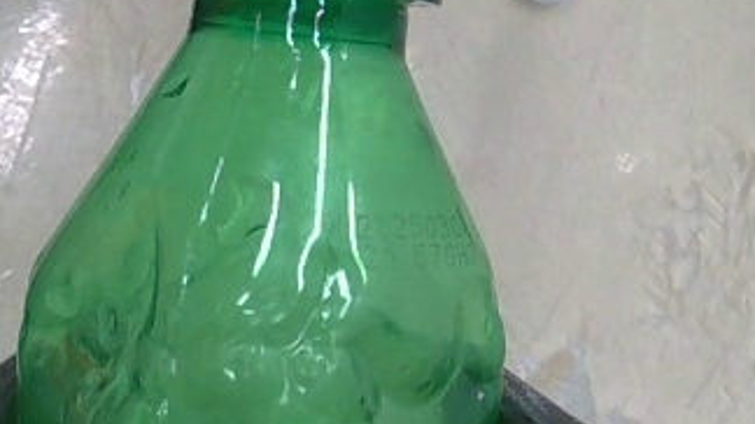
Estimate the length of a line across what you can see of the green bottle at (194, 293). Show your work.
Physical span ≈ 5.4 cm
Edges: (30, 289), (494, 301)
Span in the image = √((494 − 30)² + (301 − 289)²) = 464 px
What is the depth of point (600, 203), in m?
0.308
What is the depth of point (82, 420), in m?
0.100
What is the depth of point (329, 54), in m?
0.098
